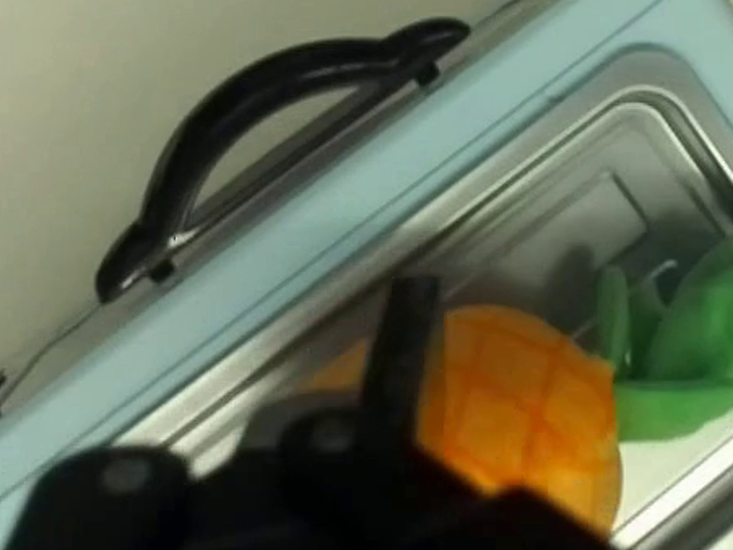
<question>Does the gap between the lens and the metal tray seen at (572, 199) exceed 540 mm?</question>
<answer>no</answer>
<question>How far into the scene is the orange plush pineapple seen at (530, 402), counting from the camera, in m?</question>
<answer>roughly 0.29 m</answer>
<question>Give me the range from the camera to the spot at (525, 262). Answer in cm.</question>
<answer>roughly 35 cm</answer>
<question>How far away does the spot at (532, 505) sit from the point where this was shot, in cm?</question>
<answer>roughly 10 cm</answer>
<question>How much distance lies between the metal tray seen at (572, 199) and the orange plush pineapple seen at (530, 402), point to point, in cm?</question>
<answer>roughly 8 cm</answer>
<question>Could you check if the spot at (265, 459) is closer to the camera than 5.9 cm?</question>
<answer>no</answer>
